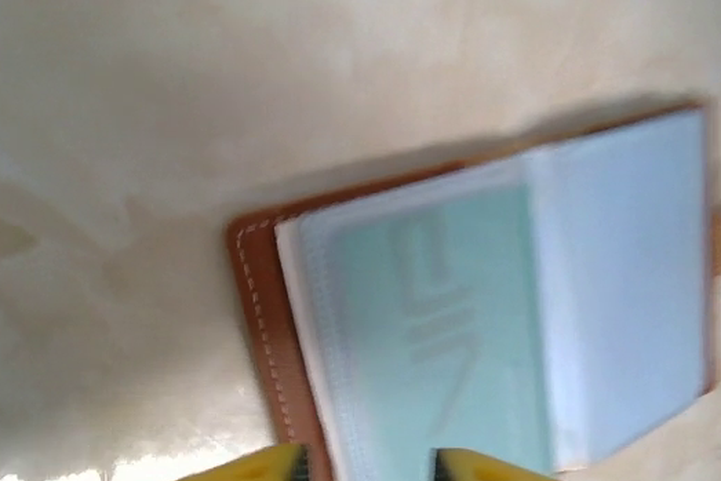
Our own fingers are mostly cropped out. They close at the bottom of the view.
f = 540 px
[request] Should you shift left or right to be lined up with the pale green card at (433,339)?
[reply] right
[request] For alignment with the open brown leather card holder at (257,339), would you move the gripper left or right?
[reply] left
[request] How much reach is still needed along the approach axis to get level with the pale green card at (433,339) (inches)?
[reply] 1.5in
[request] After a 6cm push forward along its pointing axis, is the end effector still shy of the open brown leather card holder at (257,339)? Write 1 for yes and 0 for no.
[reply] 0
